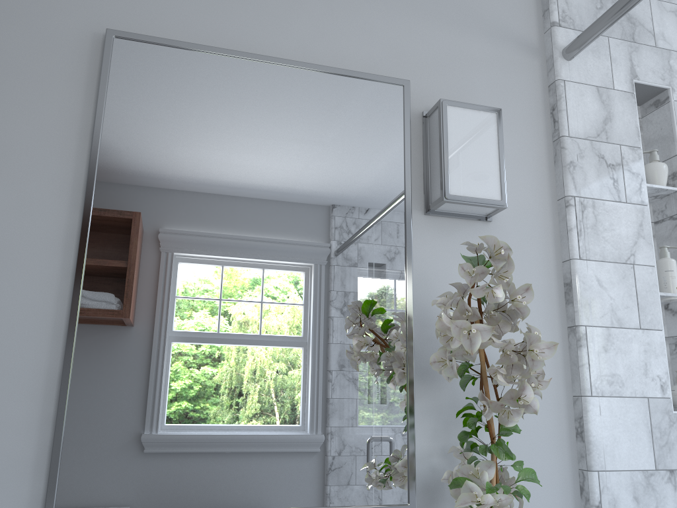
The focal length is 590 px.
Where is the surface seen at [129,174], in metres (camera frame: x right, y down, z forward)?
(-0.42, -0.16, 1.19)

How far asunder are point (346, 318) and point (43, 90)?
785mm

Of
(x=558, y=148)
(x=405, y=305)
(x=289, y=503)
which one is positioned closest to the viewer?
(x=289, y=503)

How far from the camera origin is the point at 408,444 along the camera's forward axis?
121 centimetres

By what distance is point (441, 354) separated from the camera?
1.07 metres

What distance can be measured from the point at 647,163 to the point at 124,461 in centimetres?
491

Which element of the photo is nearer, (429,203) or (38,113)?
(38,113)

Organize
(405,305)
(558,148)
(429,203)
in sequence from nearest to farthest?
(405,305) → (429,203) → (558,148)

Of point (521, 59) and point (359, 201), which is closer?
point (359, 201)

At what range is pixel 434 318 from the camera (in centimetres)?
133

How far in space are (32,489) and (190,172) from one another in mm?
660

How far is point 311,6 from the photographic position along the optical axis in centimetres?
143

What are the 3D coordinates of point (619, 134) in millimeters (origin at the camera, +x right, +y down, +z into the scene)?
(2367, -1004, 4932)

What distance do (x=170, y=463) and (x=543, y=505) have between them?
31.9 inches

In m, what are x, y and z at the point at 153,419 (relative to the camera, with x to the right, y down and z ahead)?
(-0.35, 0.31, 1.09)

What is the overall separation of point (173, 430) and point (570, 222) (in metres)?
1.03

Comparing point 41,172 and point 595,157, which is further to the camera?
point 595,157

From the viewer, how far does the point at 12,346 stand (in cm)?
108

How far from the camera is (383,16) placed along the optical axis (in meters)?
1.48

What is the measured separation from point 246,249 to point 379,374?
38cm

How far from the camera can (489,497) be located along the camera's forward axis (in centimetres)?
95

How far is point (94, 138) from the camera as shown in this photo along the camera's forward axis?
1.18 metres

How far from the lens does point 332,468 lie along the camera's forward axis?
3.82 feet
